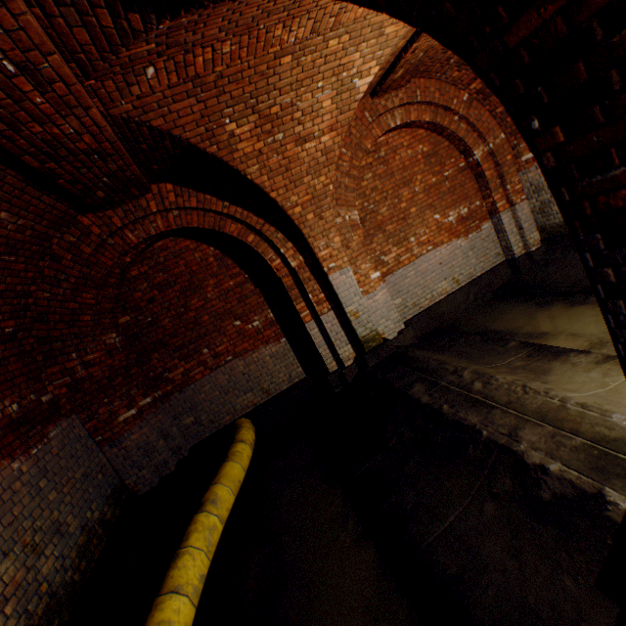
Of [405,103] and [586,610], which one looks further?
[405,103]

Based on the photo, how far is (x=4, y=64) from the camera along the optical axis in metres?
1.98

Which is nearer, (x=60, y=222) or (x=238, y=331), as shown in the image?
(x=60, y=222)

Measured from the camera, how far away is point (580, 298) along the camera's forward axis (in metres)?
5.41

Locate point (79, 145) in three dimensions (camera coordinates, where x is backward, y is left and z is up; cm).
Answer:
(-304, 227, 163)

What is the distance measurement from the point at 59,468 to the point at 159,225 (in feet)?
12.0

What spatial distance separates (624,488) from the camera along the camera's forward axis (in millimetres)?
2107

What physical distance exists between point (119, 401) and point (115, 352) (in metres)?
0.81

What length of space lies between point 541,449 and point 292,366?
14.7ft

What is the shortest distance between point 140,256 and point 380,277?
14.7 feet

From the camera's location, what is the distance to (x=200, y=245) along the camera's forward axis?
19.1 ft

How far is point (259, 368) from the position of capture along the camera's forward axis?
6.27 metres

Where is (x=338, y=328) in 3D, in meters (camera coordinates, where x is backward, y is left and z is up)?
(-5.90, -0.49, -0.29)

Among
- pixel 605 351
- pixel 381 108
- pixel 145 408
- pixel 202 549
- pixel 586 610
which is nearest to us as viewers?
pixel 586 610

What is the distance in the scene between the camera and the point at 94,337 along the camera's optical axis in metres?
4.95

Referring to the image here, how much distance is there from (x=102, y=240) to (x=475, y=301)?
7353mm

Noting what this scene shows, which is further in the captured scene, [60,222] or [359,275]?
[359,275]

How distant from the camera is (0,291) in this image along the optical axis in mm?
3803

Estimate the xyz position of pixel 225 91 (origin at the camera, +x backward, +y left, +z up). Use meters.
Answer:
(-3.44, 0.96, 2.43)

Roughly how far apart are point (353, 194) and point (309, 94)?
2.13 m

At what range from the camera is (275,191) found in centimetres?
480

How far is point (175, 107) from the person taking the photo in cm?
329

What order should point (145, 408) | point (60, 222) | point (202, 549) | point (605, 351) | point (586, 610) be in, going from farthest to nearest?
point (145, 408) > point (60, 222) > point (605, 351) > point (202, 549) > point (586, 610)
